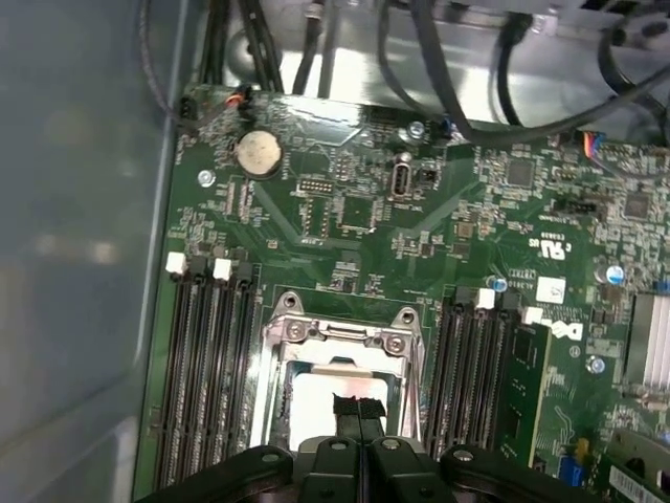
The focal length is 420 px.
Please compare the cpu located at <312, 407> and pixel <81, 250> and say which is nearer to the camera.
pixel <81, 250>
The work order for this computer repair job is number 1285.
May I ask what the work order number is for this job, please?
1285
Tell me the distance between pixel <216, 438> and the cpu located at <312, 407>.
53 mm
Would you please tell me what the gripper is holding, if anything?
Nothing that can be seen
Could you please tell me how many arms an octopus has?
An octopus has eight arms.
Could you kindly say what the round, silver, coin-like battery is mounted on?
The green circuit board
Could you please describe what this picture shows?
A black gripper reaches over a green computer motherboard with a processor socket, memory slots and dark cables inside a grey metal case.
